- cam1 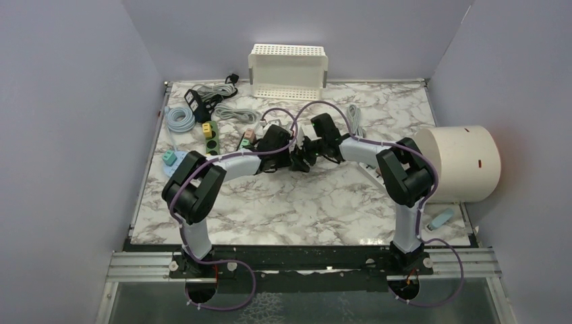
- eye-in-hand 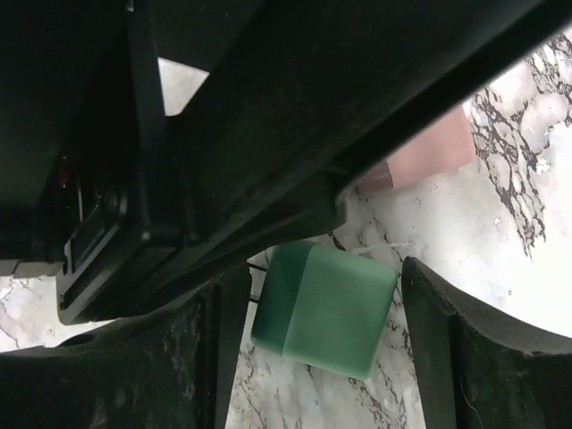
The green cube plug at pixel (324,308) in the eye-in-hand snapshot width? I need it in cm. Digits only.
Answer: 4.5
